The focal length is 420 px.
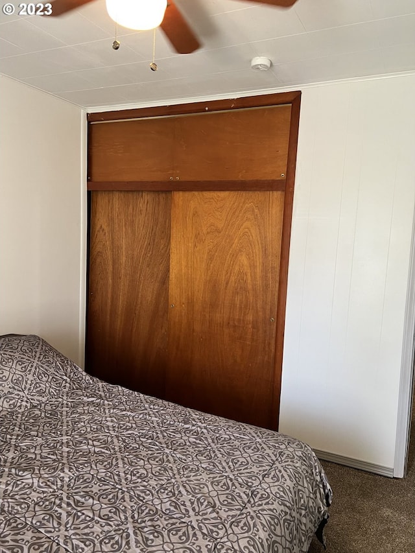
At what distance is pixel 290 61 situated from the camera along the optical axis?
7.75ft

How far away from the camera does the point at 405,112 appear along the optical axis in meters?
2.48

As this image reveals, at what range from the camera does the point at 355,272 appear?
2.65m

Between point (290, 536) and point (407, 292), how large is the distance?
1.62 metres

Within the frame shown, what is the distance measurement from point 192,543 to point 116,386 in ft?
4.01

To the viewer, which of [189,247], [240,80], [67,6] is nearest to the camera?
[67,6]

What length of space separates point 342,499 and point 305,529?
3.01 ft

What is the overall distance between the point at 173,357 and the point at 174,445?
1.49 m

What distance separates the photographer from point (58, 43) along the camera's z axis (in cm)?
222

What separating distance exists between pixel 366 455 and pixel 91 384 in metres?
1.78

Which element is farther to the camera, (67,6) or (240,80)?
(240,80)

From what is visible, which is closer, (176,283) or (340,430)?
(340,430)

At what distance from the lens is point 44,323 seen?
3266 millimetres

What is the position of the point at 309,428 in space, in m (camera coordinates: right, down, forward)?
(0.69, 1.03, 2.84)

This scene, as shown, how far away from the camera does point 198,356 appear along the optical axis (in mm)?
3219

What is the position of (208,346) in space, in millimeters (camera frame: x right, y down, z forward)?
(7, 532, 3178)

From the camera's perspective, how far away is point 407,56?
2.22 m

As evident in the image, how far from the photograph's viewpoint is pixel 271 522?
141 centimetres

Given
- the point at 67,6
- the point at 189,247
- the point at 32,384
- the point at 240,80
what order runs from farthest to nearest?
the point at 189,247 → the point at 240,80 → the point at 32,384 → the point at 67,6

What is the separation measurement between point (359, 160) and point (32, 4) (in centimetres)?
194

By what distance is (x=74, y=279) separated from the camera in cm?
354

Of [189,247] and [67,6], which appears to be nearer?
[67,6]

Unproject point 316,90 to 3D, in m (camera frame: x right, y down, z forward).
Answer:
(0.70, -1.21, 2.71)
